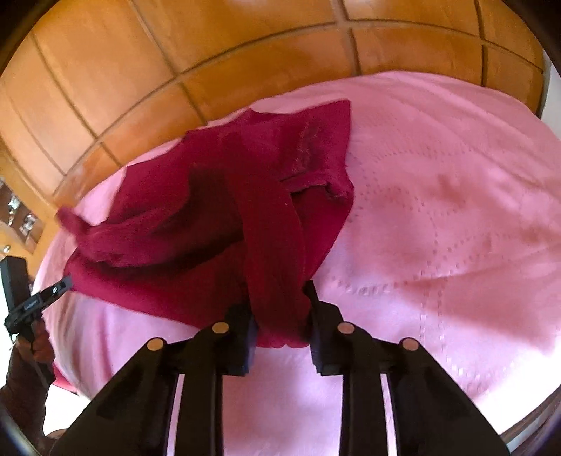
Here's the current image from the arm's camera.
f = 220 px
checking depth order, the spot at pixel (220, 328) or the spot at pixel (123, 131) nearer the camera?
The spot at pixel (220, 328).
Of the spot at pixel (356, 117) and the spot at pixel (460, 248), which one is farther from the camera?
The spot at pixel (356, 117).
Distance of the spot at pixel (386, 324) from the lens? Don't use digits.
Twelve centimetres.
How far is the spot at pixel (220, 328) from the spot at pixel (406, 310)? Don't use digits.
Twelve centimetres.
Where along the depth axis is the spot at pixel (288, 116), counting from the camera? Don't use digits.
Twenty-six centimetres.
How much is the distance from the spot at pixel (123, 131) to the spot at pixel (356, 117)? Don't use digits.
Sixty-two centimetres.
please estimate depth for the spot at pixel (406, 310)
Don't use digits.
Twelve centimetres.
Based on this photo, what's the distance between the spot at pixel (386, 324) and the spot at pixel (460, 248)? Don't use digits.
Nine centimetres.
